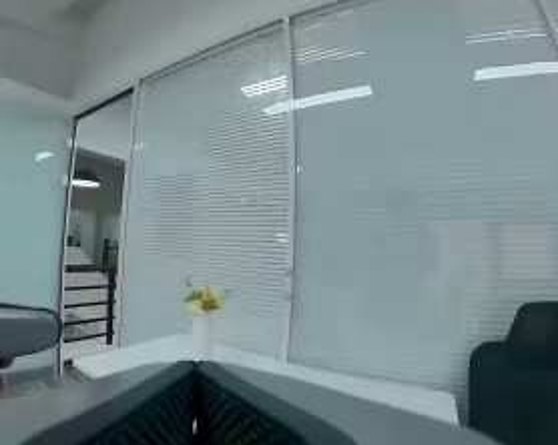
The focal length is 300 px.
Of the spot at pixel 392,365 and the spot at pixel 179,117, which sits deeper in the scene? The spot at pixel 179,117 is farther.
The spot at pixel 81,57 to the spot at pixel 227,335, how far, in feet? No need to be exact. Looks like 9 ft.
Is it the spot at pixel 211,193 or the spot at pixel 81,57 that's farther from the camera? I think the spot at pixel 81,57.
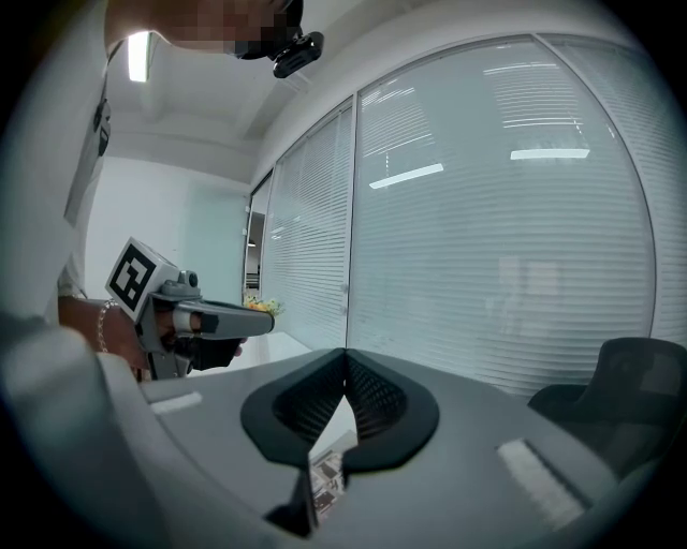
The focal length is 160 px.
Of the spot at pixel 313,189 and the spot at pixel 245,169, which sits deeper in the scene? The spot at pixel 245,169 is farther.
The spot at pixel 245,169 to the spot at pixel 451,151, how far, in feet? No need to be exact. Looks like 9 ft.
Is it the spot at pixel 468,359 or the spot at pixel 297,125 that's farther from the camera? I think the spot at pixel 297,125.
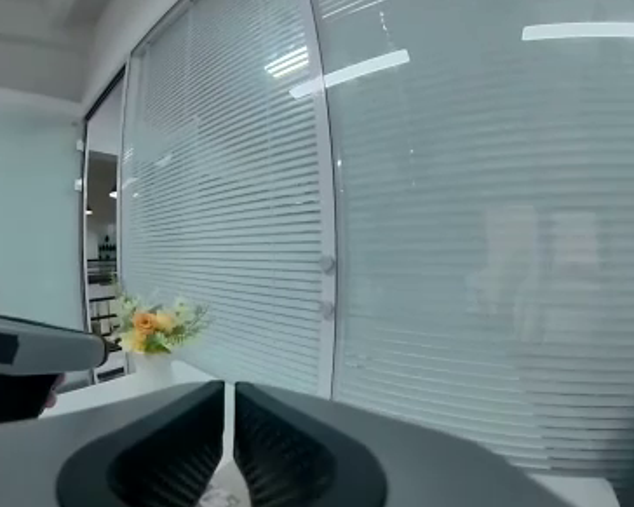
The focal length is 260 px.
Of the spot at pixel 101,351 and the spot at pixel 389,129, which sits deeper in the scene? The spot at pixel 389,129 is farther.
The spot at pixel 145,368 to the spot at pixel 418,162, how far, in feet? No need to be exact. Looks like 2 ft.
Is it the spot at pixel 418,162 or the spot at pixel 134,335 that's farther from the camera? I think the spot at pixel 418,162.
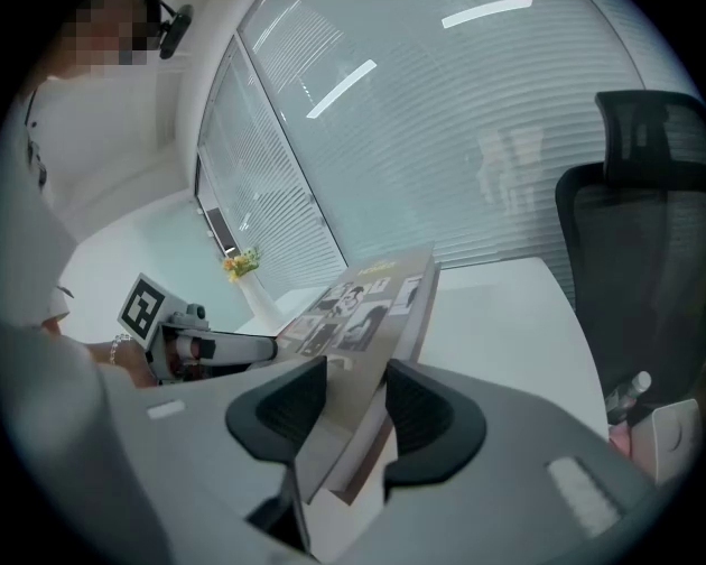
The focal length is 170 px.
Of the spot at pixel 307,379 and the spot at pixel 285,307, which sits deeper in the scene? The spot at pixel 285,307 is farther.
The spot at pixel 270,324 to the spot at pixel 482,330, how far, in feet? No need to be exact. Looks like 2 ft.
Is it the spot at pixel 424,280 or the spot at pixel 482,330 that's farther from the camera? I think the spot at pixel 482,330.
